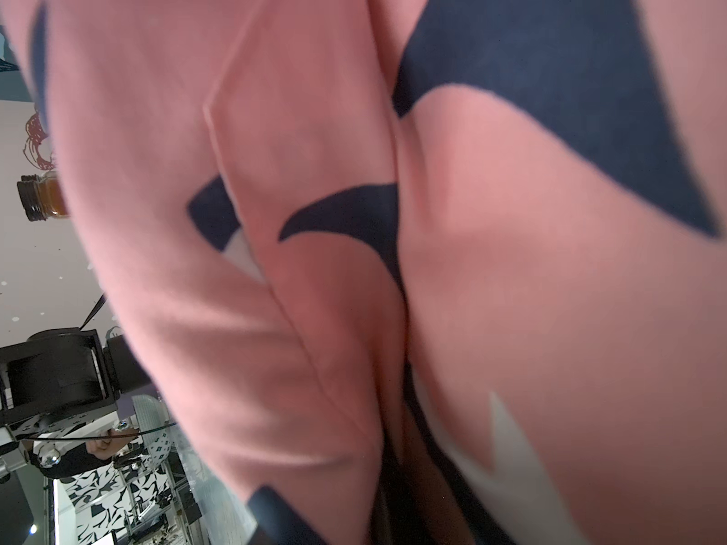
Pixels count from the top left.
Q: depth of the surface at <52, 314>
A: about 507 millimetres
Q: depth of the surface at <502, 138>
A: about 50 millimetres
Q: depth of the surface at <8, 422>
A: about 240 millimetres
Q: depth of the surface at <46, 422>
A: about 267 millimetres
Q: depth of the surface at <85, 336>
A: about 297 millimetres
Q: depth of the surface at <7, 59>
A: about 377 millimetres
